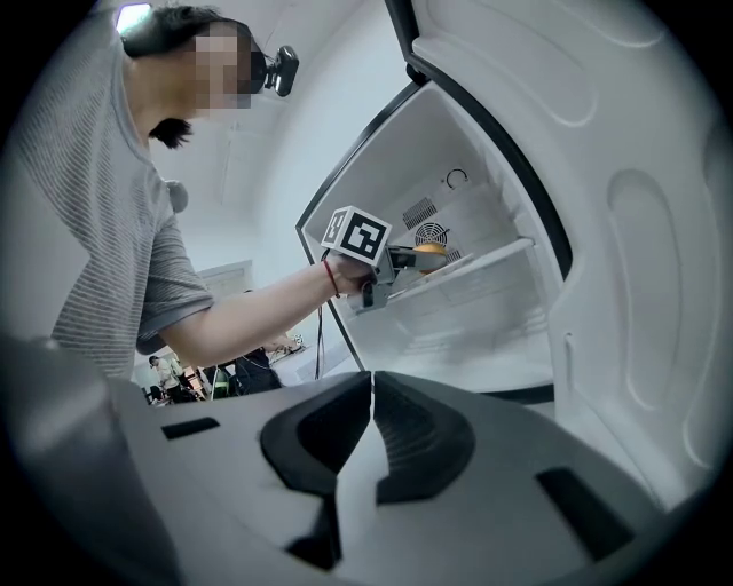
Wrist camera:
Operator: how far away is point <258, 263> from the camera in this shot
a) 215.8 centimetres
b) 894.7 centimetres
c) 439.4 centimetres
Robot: a
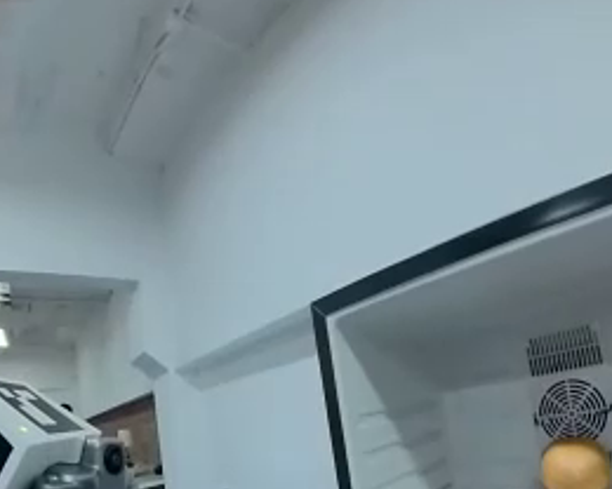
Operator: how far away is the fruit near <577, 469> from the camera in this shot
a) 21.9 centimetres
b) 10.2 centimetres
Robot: a
